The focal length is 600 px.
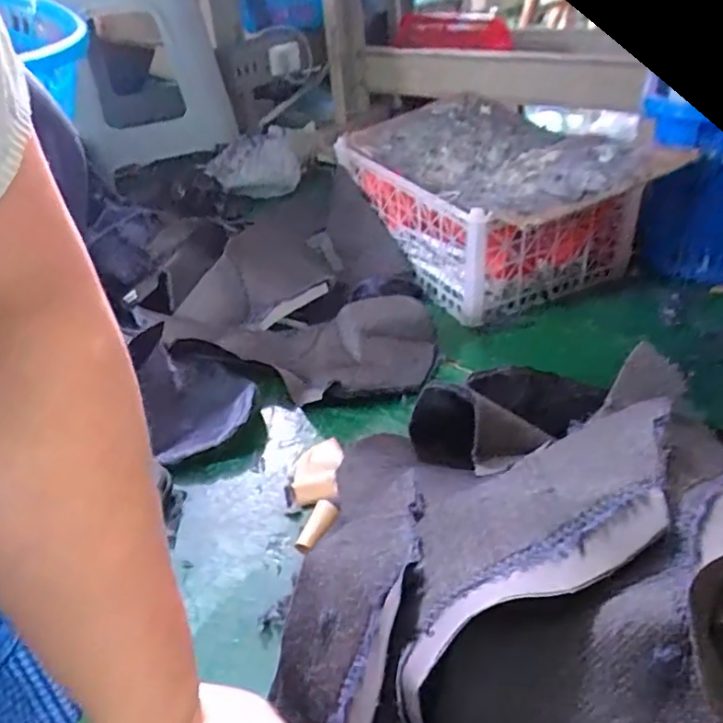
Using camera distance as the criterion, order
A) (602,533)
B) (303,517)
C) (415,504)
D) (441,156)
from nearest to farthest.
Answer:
(602,533) < (415,504) < (303,517) < (441,156)

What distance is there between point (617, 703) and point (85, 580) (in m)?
0.244

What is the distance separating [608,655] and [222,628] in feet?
1.174

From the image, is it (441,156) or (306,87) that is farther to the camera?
(306,87)

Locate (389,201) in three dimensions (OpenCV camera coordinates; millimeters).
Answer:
(47, -268, 1007)

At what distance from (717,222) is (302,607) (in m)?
0.817

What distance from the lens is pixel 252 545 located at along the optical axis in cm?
60.3

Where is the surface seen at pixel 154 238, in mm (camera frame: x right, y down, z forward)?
(-336, -200, 978)

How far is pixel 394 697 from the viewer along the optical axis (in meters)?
0.319

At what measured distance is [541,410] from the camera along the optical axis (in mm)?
559

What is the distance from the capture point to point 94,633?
0.840ft

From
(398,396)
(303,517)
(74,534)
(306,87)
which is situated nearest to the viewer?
(74,534)

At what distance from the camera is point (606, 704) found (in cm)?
28.1

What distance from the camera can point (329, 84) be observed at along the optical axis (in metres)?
1.895

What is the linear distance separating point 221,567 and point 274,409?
239 mm

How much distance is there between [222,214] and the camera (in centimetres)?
131.7

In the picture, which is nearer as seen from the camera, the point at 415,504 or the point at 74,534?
the point at 74,534

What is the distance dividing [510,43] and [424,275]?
3.032ft

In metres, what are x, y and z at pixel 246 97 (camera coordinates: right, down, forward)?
(-0.373, -0.862, 1.959)

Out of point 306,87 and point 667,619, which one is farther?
point 306,87

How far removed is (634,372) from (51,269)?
424 millimetres

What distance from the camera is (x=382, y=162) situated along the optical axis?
105.7 cm

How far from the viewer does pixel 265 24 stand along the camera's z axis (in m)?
2.076
